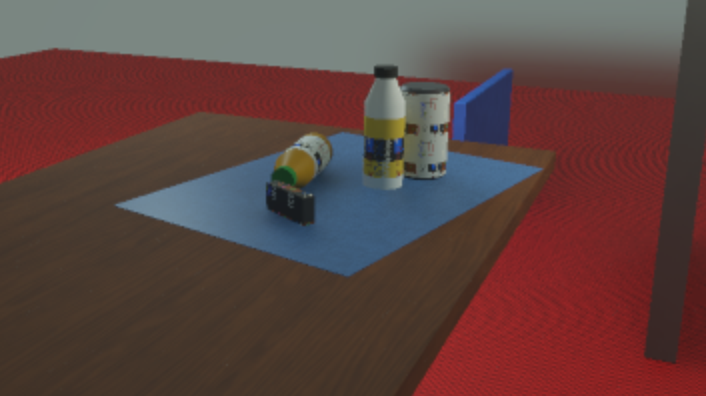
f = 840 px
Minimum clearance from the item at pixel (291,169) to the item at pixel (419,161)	3.5 inches
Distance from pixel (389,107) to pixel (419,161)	3.9 inches
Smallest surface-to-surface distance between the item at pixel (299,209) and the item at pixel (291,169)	1.1 inches
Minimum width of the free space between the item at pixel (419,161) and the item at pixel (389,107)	0.5 inches
